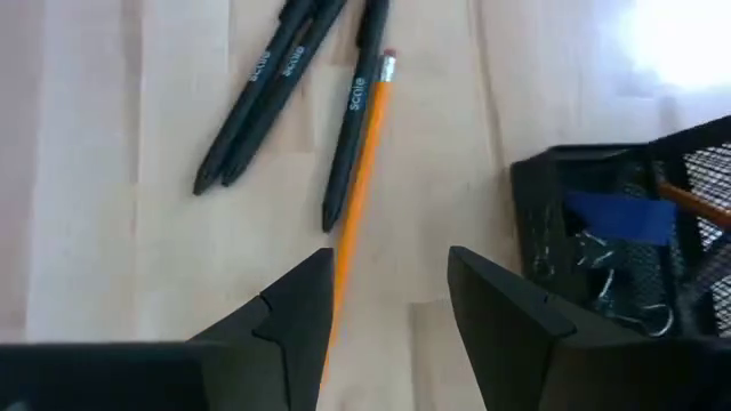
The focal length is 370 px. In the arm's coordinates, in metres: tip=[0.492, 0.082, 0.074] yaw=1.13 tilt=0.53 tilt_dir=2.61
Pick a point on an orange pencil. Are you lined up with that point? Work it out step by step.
Orange pencil: at (360, 194)
Where the gripper would land: (376, 268)
Error right in the image: about -0.009 m
Error up in the image: about 0.038 m
Image right, in the arm's axes = (cos(yaw), sin(yaw)) = (cos(1.13), sin(1.13)) = (0.427, 0.904)
Image up, in the arm's axes = (-sin(yaw), cos(yaw)) = (-0.904, 0.427)
Move = error right * image right + error up * image up = -0.009 * (0.427, 0.904) + 0.038 * (-0.904, 0.427) = (-0.038, 0.008) m
Goal = tip + move = (0.492, 0.082) + (-0.038, 0.008) = (0.454, 0.090) m
Distance to move = sqrt((-0.038)^2 + 0.008^2) = 0.039 m
Lined up (within 0.02 m)? 0.039 >= 0.02, so no
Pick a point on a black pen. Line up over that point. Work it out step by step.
Black pen: at (348, 138)
Where the gripper would land: (376, 268)
Error right in the image: about -0.015 m
Error up in the image: about 0.067 m
Image right, in the arm's axes = (cos(yaw), sin(yaw)) = (cos(1.13), sin(1.13)) = (0.427, 0.904)
Image up, in the arm's axes = (-sin(yaw), cos(yaw)) = (-0.904, 0.427)
Move = error right * image right + error up * image up = -0.015 * (0.427, 0.904) + 0.067 * (-0.904, 0.427) = (-0.067, 0.015) m
Goal = tip + move = (0.492, 0.082) + (-0.067, 0.015) = (0.425, 0.097) m
Distance to move = sqrt((-0.067)^2 + 0.015^2) = 0.069 m
Already lined up (within 0.02 m)? 0.069 >= 0.02, so no
